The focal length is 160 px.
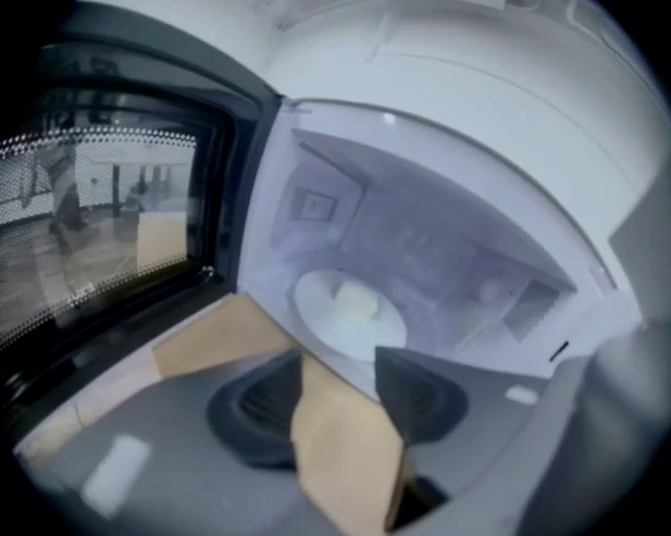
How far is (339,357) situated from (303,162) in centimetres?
21.5

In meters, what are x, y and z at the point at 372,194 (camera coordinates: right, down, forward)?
(0.083, -0.166, 0.343)

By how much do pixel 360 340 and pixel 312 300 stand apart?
70 millimetres

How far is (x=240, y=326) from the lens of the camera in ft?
0.584

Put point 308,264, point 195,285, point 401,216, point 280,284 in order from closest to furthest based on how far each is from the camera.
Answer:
point 195,285, point 280,284, point 308,264, point 401,216

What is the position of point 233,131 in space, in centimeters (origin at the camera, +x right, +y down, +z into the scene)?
(-8.3, -11.1, 9.7)

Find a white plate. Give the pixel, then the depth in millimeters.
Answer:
(326, 324), 169 millimeters

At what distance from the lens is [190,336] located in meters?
0.138

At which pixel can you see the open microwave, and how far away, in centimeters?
(454, 152), 7.5 centimeters

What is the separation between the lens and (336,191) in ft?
0.997

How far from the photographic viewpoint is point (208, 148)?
92 millimetres

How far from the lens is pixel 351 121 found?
0.323ft

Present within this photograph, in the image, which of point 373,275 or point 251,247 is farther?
point 373,275

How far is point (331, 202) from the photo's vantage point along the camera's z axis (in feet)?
1.036

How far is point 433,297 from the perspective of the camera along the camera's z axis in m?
0.334

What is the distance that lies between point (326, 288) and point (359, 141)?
16.5 centimetres

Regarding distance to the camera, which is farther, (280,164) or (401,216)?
(401,216)

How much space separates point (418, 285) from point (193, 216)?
40.2cm

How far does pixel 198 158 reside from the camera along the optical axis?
0.298 ft
